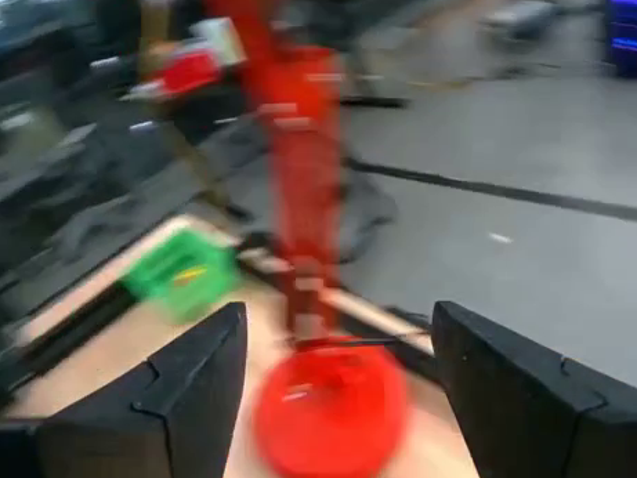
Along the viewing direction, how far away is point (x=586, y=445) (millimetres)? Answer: That's 59 millimetres.
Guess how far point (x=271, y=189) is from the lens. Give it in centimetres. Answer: Point (x=271, y=189) sits about 275.9 centimetres away.
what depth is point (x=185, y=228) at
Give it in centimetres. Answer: Estimated at 69.4 centimetres.
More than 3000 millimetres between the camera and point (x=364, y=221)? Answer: No
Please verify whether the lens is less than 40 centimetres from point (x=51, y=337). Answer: No
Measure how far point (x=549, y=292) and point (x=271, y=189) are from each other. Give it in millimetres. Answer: Roughly 1721 millimetres.
